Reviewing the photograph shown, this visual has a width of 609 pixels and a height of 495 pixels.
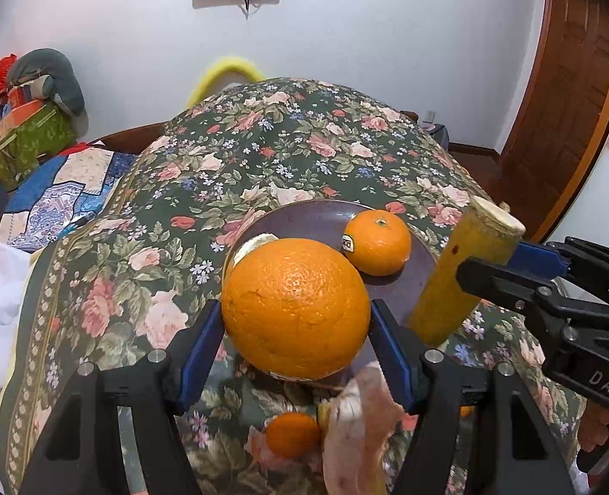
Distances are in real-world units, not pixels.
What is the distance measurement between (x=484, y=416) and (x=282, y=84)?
0.61 metres

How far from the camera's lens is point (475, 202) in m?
0.11

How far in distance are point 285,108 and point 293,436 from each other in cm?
49.3

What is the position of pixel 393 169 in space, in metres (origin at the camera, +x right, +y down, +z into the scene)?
(0.140, -0.121, 0.385)

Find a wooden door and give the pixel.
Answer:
[566, 101]

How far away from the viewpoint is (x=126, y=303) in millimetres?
176

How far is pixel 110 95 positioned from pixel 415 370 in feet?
5.41

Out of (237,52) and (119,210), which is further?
(237,52)

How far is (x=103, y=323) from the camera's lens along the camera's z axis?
16.3 cm

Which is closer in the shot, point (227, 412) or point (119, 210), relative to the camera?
point (227, 412)

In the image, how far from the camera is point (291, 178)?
0.34m

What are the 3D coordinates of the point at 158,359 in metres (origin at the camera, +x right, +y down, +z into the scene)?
(-0.046, 0.036, 0.069)

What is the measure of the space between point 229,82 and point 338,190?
117.3 cm

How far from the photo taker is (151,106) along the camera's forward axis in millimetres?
1104

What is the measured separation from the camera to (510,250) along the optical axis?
102 mm

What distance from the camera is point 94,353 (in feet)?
0.48

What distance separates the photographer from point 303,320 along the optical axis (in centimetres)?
9.1

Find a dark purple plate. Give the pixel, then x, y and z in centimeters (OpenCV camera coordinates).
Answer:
[322,221], at (1.9, -2.7, 27.2)

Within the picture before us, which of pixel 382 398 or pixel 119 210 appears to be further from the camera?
pixel 119 210
